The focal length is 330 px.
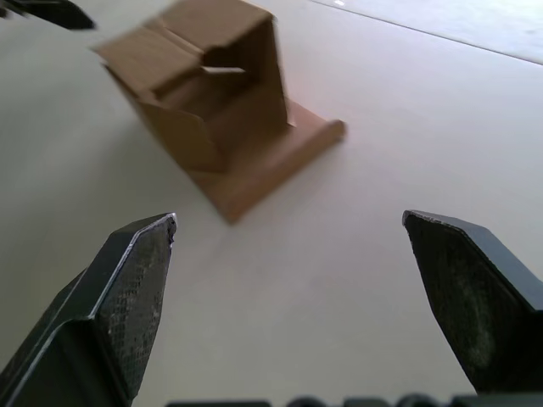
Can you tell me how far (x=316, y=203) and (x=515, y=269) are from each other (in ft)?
0.430

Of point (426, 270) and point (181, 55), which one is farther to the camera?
point (181, 55)

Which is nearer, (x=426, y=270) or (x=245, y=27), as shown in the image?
(x=426, y=270)

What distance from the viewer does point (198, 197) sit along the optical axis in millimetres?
214

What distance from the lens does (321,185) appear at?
0.199 meters

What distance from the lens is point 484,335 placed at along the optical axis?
6.6 cm

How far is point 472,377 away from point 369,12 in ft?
1.054

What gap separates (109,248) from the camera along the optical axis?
71mm

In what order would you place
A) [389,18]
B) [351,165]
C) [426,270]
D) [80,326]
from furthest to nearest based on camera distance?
[389,18], [351,165], [426,270], [80,326]

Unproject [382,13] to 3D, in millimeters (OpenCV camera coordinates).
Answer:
(100, -175, 297)

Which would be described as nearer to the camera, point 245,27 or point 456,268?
point 456,268

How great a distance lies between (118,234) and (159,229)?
0.49 inches

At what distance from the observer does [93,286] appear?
2.41 inches

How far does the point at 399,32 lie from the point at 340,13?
2.61 inches

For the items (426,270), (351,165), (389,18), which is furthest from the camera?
(389,18)

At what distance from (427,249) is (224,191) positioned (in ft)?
0.468

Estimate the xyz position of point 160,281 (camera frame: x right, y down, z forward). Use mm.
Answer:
(-29, 20, 88)

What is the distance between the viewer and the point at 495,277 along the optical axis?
63mm

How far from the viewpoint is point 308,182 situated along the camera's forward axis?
0.663ft

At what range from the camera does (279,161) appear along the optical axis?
213mm

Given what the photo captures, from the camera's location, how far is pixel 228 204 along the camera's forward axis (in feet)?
0.667

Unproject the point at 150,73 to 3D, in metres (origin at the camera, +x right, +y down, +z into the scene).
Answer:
(-0.074, -0.081, 0.200)

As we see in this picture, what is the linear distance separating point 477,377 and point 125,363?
0.071 m
